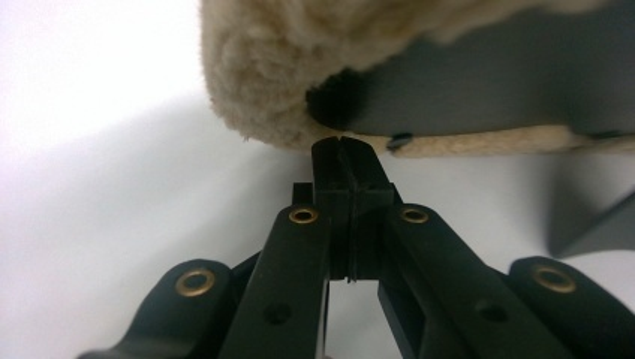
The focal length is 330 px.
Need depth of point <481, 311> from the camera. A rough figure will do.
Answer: about 0.05 metres
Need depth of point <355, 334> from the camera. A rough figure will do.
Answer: about 0.12 metres
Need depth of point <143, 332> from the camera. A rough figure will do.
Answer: about 0.05 metres
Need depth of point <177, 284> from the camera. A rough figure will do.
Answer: about 0.06 metres
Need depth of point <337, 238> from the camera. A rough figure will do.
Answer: about 0.09 metres
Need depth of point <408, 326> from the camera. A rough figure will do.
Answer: about 0.07 metres
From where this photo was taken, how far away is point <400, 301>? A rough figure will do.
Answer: about 0.08 metres
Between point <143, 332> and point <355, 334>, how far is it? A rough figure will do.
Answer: about 0.09 metres
